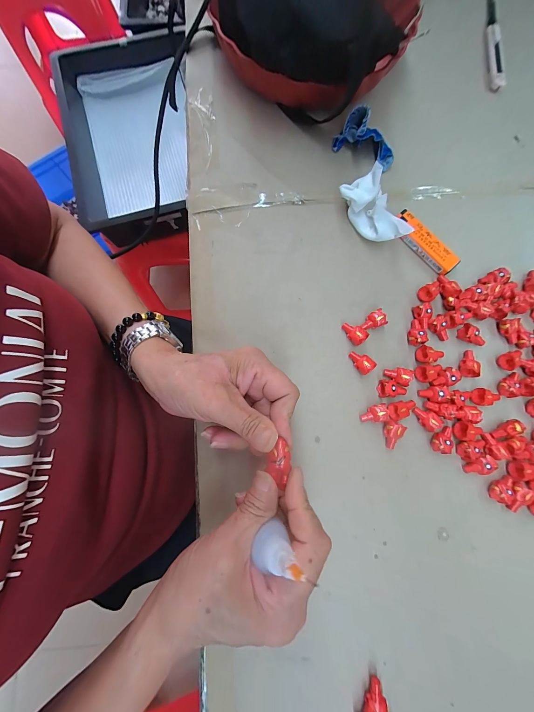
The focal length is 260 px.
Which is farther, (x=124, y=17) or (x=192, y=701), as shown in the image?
(x=192, y=701)

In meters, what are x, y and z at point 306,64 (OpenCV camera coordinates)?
(0.040, -0.298, 0.268)

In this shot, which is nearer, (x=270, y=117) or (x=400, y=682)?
(x=400, y=682)

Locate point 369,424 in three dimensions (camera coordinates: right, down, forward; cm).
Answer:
(9.7, 6.5, 24.9)

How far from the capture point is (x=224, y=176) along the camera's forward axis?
30.4 centimetres

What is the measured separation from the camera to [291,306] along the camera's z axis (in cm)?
27.4

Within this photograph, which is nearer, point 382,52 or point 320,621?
point 320,621

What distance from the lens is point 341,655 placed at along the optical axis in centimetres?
21.4

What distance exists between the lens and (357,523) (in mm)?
233

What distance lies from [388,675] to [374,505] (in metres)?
0.125

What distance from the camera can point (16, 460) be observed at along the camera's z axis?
146 millimetres

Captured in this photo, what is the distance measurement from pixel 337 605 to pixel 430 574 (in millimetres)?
85

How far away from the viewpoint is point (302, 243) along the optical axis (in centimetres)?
28.2

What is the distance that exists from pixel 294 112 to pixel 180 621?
1.568 feet

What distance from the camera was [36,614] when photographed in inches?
6.38

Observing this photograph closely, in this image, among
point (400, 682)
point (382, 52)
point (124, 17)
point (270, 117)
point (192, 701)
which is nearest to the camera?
point (400, 682)

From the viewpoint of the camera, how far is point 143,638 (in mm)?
150

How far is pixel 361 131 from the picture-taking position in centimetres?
28.3

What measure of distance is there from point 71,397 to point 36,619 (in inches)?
5.40

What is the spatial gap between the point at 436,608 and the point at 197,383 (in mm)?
275

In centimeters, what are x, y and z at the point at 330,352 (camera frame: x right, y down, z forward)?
(6.4, -0.3, 26.5)

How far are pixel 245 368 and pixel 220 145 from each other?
0.950 ft

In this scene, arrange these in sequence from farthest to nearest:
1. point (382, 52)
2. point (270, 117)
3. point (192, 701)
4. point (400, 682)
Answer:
point (192, 701)
point (270, 117)
point (382, 52)
point (400, 682)
